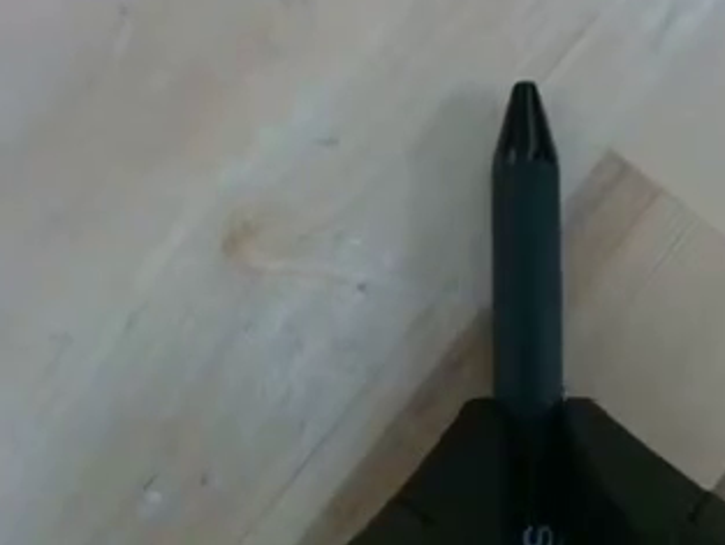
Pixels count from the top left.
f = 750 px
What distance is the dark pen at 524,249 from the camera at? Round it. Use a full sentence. The range from the camera to the dark pen at 524,249 is 9 cm.
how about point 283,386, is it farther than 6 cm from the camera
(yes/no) Yes
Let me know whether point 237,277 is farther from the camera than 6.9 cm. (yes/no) Yes
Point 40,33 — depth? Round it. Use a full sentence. In this image, the depth of point 40,33 is roughly 10 cm.
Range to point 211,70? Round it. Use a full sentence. The z-distance from the camera to point 211,70 is 10 cm.
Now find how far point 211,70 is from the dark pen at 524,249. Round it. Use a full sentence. The Euclidean distance from the dark pen at 524,249 to point 211,70 measures 4 cm.
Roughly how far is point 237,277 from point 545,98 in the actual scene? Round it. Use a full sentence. Between point 237,277 and point 545,98, the distance is 4 cm.
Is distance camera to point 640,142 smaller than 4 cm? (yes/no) No
